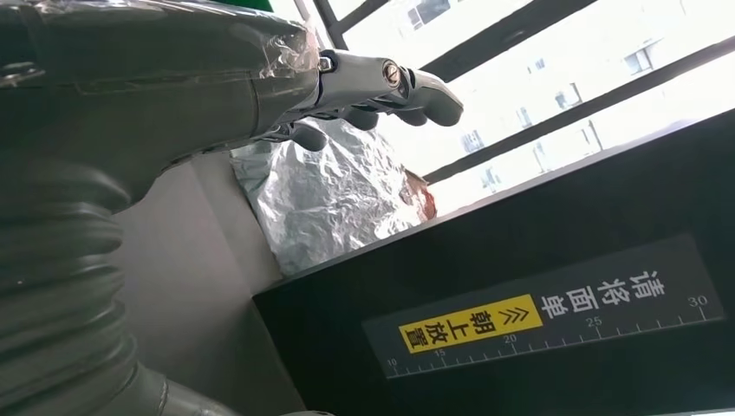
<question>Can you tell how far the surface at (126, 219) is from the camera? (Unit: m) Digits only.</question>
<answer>0.258</answer>
